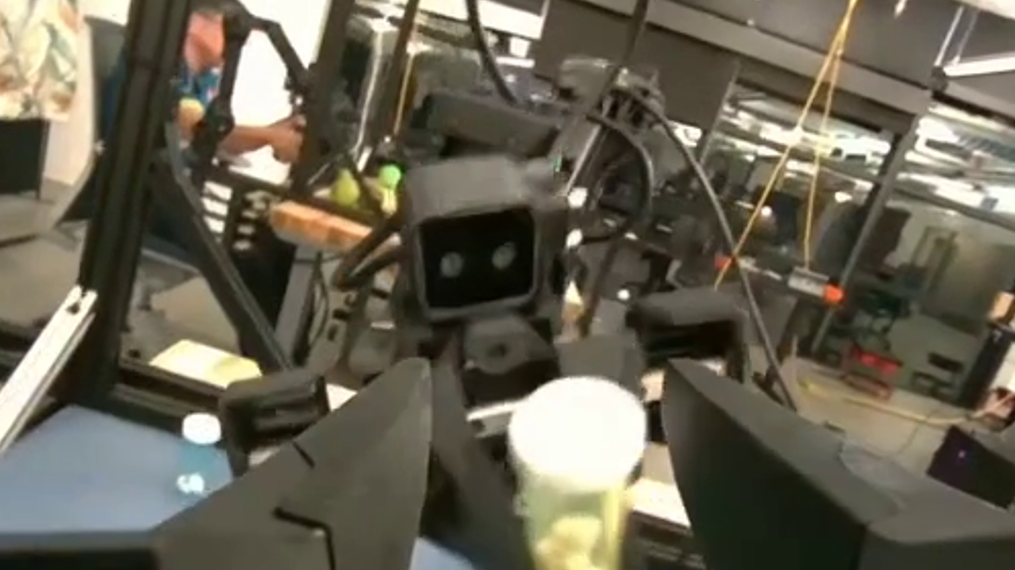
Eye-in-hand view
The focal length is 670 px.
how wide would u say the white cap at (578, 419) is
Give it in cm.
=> It's about 2.8 cm across.
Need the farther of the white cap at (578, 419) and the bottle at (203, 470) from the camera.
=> It would be the bottle.
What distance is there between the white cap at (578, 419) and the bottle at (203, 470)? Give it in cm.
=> That's roughly 48.4 cm.
